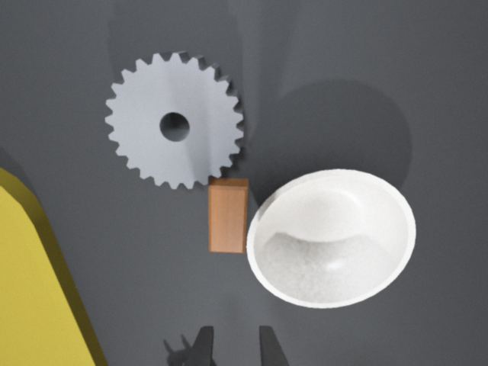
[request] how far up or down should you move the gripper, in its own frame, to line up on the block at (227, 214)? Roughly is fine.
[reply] Estimate: 3 cm up.
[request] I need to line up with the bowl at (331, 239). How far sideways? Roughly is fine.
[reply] That's 5 cm right.
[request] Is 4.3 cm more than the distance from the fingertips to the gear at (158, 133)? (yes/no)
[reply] no
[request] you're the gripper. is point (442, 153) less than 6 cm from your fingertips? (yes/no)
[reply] no
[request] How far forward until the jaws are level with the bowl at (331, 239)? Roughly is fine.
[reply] About 4 cm along the axis.
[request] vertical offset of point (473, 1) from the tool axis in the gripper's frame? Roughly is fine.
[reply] Estimate: 12 cm up.
